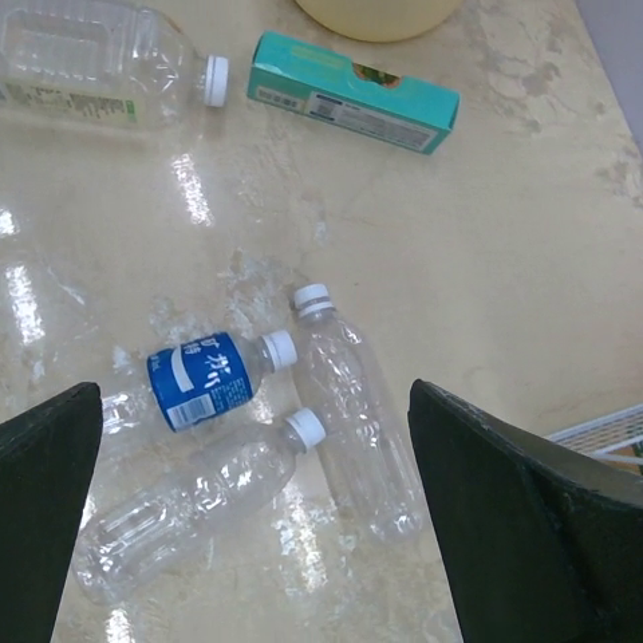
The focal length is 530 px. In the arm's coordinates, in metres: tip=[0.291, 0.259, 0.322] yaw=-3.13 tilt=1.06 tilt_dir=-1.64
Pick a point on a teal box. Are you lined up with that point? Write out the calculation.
Teal box: pixel (298, 77)
Going straight down, the gripper lands at: (212, 414)
Offset right in the image ≈ 0.069 m
Offset up in the image ≈ 0.289 m
Image right, in the arm's axes = (cos(yaw), sin(yaw)) = (cos(-3.13), sin(-3.13)) = (-1.000, -0.012)
Image up, in the arm's axes = (-sin(yaw), cos(yaw)) = (0.012, -1.000)
Move = offset right × image right + offset up × image up = 0.069 × (-1.000, -0.012) + 0.289 × (0.012, -1.000) = (-0.066, -0.290) m
Target = tip + move = (0.291, 0.259) + (-0.066, -0.290) = (0.225, -0.031) m
Distance to move = √((-0.066)² + (-0.290)²) = 0.297 m
Lined up (within 0.02 m)? 0.297 ≥ 0.02, so no
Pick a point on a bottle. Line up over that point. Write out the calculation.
Bottle: pixel (229, 478)
Going straight down, the gripper lands at: (212, 414)
Offset right in the image ≈ 0.013 m
Offset up in the image ≈ -0.047 m
Image right, in the arm's axes = (cos(yaw), sin(yaw)) = (cos(-3.13), sin(-3.13)) = (-1.000, -0.012)
Image up, in the arm's axes = (-sin(yaw), cos(yaw)) = (0.012, -1.000)
Move = offset right × image right + offset up × image up = 0.013 × (-1.000, -0.012) + (-0.047) × (0.012, -1.000) = (-0.014, 0.047) m
Target = tip + move = (0.291, 0.259) + (-0.014, 0.047) = (0.277, 0.306) m
Distance to move = √((-0.014)² + 0.047²) = 0.049 m
Lined up before moving (within 0.02 m)? 0.049 ≥ 0.02, so no
